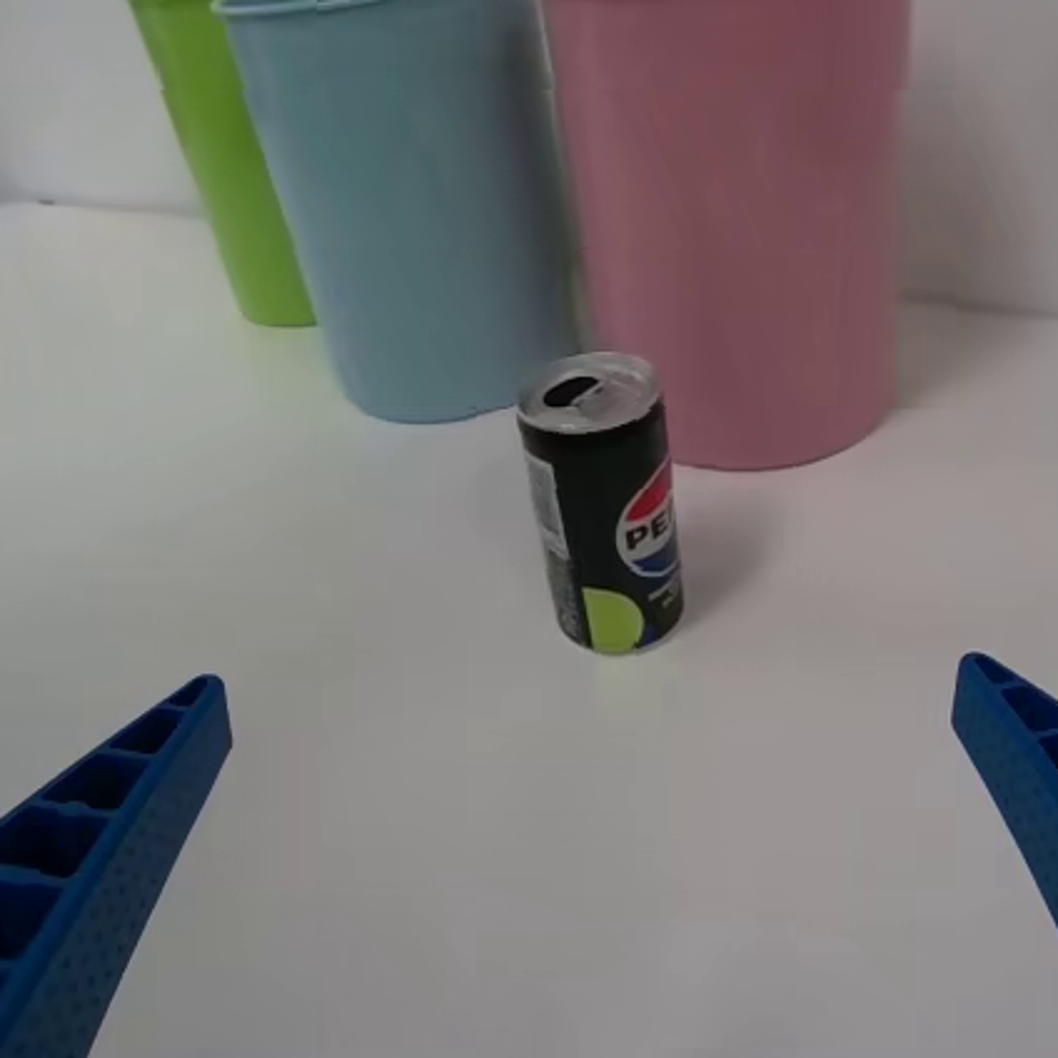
### The pink bin at (727,190) vs the can at (600,502), which is nearer the lens?
the can

### How wide should I open the fingers to get around the can at (600,502) in centimetres?
5.0 cm

### From the image, estimate how long the can at (600,502) really is. Report lengths in centimetres.
11.4 cm

